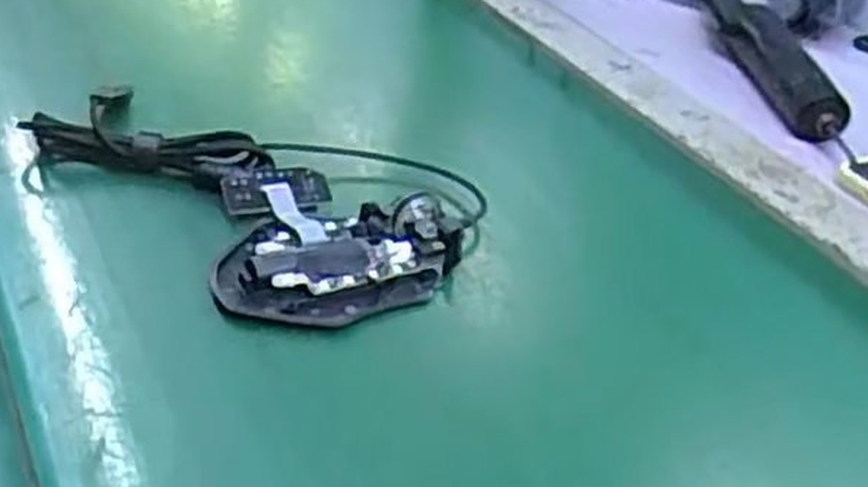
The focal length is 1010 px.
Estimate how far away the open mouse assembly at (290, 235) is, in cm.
49.1
